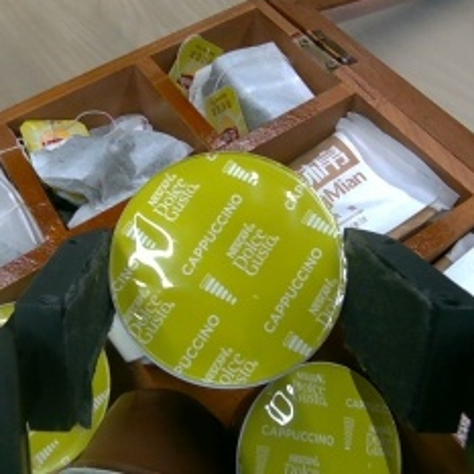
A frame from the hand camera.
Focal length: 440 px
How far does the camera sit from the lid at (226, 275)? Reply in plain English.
Somewhere near 8.5 centimeters.
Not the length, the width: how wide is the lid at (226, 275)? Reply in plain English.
I'd put it at 4.6 centimeters.
